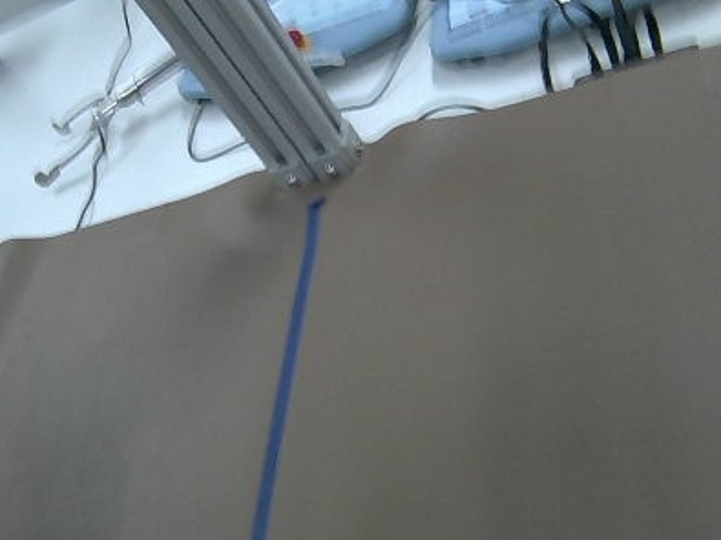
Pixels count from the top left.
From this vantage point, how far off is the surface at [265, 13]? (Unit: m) 0.535
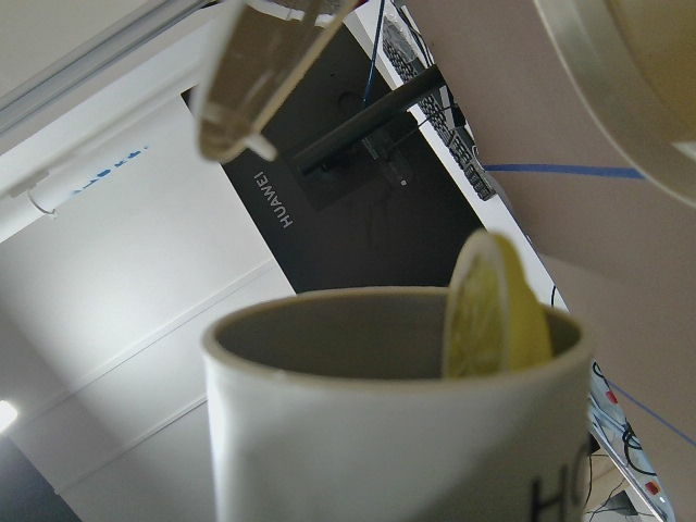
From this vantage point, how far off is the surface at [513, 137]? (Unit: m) 0.586
